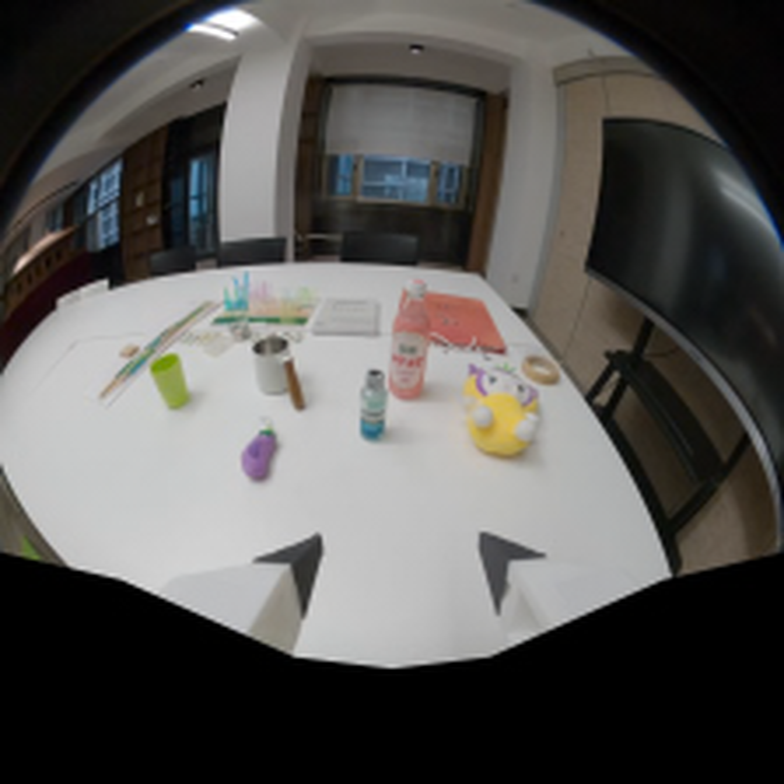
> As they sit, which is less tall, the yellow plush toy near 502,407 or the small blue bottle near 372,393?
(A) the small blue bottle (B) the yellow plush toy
(B)
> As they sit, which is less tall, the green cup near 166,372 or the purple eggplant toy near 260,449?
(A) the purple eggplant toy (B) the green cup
(A)
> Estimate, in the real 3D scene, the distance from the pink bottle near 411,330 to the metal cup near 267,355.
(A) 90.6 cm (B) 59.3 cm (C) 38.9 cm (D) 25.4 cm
(D)
